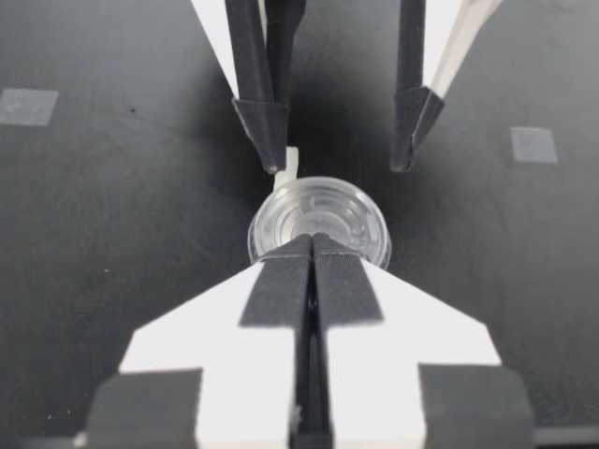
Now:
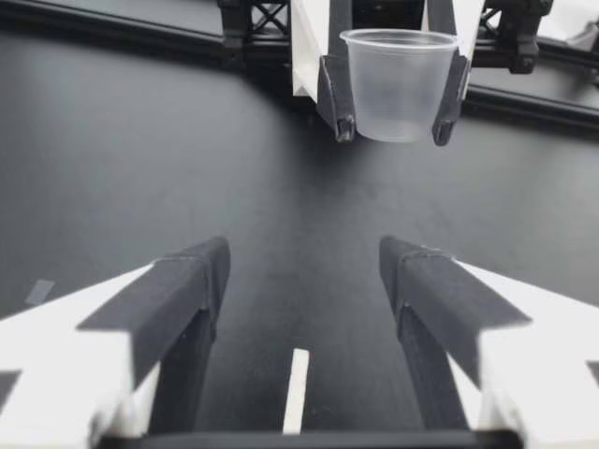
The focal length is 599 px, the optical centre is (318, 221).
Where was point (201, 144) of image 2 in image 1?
out of view
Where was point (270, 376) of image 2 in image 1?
[243, 185]
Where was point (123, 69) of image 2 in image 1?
out of view
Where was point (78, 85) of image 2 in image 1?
out of view
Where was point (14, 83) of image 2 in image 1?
out of view
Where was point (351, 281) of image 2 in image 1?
[352, 42]
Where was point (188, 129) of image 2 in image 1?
out of view
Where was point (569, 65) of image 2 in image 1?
out of view
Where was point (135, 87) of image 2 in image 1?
out of view
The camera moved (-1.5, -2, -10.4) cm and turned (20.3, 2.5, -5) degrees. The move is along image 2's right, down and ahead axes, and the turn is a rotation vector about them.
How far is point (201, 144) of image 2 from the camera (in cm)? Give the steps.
Match in image 1: out of view, so can't triangulate
Estimated depth: about 48.0 cm
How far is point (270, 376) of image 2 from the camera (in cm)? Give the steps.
Match in image 1: (243, 185)
Lens distortion: small
Without the rotation = (243, 185) rotated by (-20.3, -2.5, 5) degrees = (206, 395)
Disparity in x = 206 - 270 = -64 px
Pixels from centre = 206 - 318 = -112 px
Depth = (focal length * move right - pixels from centre * move ahead) / disparity = (599 * (-1.5) - (-112) * (-10.4)) / (-64) = (-898.5 - 1164.8) / (-64) = -2063.3 / (-64) = 32.2 cm
